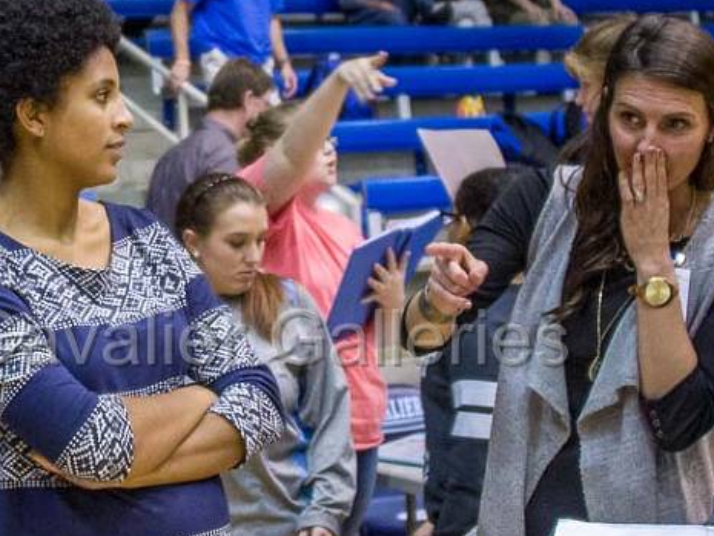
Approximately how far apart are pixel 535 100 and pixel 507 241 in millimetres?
7729

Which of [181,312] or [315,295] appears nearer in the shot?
[181,312]

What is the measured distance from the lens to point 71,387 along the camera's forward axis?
1802mm

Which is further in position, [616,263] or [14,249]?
[616,263]

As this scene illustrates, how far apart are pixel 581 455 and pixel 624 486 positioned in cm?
8

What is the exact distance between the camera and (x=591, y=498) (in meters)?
2.25

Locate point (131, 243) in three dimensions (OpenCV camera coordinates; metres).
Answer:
(-0.28, -0.03, 2.00)

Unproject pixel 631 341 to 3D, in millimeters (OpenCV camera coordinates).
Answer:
(371, 100, 2230)

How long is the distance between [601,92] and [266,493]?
1157 mm

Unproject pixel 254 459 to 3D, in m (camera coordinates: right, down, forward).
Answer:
(-0.20, 0.38, 3.21)

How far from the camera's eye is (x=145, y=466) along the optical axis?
6.00 feet

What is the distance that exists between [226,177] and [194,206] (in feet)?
0.32

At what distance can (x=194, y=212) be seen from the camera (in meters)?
3.25

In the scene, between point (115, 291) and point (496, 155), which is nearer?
point (115, 291)

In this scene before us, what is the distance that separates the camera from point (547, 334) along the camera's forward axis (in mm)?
2338

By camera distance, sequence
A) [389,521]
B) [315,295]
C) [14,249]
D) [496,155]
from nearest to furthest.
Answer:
[14,249] < [315,295] < [389,521] < [496,155]

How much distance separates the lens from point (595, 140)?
2337mm

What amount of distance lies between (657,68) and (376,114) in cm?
734

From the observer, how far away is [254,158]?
4.31 meters

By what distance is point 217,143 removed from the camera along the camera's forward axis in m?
4.44

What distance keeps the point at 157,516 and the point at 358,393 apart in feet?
6.43

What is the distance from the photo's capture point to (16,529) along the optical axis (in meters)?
1.85

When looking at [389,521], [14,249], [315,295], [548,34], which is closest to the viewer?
[14,249]
